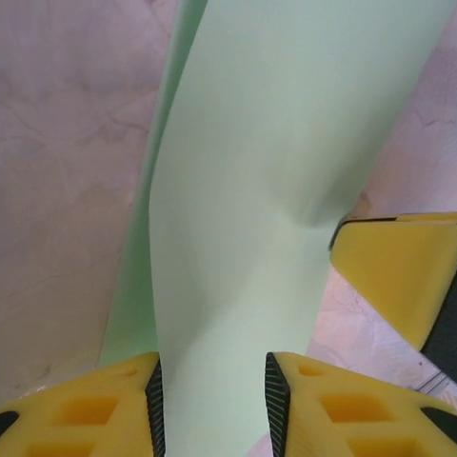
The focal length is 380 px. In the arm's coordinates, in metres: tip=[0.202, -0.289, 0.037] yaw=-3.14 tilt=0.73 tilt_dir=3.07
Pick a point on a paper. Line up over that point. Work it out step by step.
Paper: pixel (278, 144)
Where the gripper would land: (168, 327)
Error right in the picture ≈ 0.040 m
Error up in the picture ≈ 0.046 m
Picture right, in the arm's axes = (cos(yaw), sin(yaw)) = (cos(-3.14), sin(-3.14)) = (-1.000, -0.002)
Picture up, in the arm's axes = (-sin(yaw), cos(yaw)) = (0.002, -1.000)
Move = error right * picture right + error up * picture up = 0.040 * (-1.000, -0.002) + 0.046 * (0.002, -1.000) = (-0.040, -0.046) m
Target = tip + move = (0.202, -0.289) + (-0.040, -0.046) = (0.162, -0.335) m
Length of the move = sqrt((-0.040)^2 + (-0.046)^2) = 0.061 m
Lined up before moving (within 0.02 m)? 0.061 >= 0.02, so no
